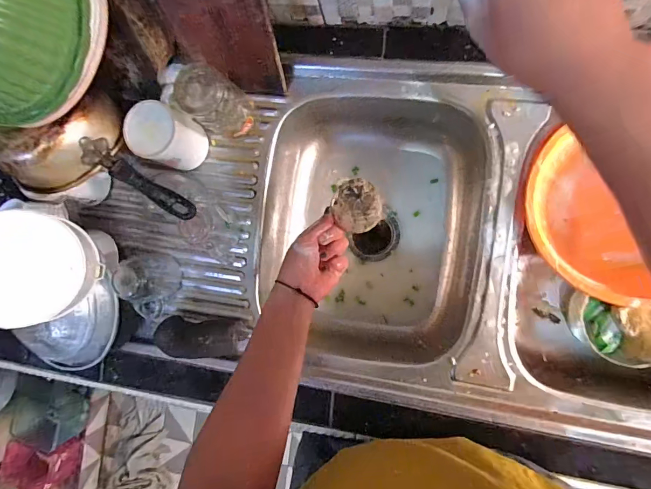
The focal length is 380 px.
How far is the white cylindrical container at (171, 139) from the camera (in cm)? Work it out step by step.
Endpoints: (124, 116), (206, 157)
True size ~ 13.6 cm
Apparent size = sqrt((206 - 124)**2 + (157 - 116)**2) = 92 px
Distance = focal length * true size / apparent size = 380 * 13.6 / 92 = 56.2 cm
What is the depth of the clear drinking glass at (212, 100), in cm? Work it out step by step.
Endpoints: (177, 74), (253, 127)
True size ~ 13.2 cm
Apparent size = sqrt((253 - 177)**2 + (127 - 74)**2) = 93 px
Distance = focal length * true size / apparent size = 380 * 13.2 / 93 = 53.9 cm
